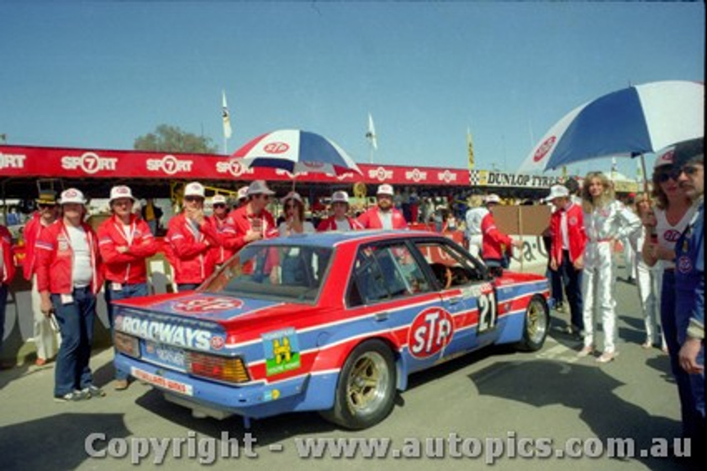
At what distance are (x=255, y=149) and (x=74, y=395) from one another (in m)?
3.17

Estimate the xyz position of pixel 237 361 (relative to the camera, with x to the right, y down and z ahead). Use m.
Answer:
(-0.70, 0.76, 3.24)

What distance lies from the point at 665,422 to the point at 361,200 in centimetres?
2247

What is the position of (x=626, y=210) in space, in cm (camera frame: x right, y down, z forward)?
(276, -25, 541)

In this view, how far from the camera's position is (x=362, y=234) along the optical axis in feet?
15.1

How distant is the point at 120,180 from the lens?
18672 mm

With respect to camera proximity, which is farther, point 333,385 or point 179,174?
point 179,174

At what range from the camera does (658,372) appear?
5125mm

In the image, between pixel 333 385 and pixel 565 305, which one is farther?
pixel 565 305

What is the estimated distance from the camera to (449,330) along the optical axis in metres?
4.67

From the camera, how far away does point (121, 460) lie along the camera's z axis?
3.59 m

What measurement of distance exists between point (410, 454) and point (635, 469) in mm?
1374

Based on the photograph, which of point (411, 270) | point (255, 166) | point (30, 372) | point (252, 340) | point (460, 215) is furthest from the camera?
point (460, 215)

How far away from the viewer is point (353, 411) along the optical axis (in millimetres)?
3818

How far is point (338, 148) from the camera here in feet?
22.2

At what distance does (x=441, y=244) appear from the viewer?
516 centimetres

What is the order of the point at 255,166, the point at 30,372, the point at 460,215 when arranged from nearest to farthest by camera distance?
the point at 30,372 < the point at 255,166 < the point at 460,215

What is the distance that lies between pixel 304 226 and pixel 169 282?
224 centimetres

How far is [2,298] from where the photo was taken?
531cm

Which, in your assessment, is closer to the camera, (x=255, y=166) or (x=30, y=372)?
(x=30, y=372)

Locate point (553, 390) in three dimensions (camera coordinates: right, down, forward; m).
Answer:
(1.76, 1.36, 4.71)

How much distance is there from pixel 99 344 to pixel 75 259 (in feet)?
7.91

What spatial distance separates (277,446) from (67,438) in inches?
64.5
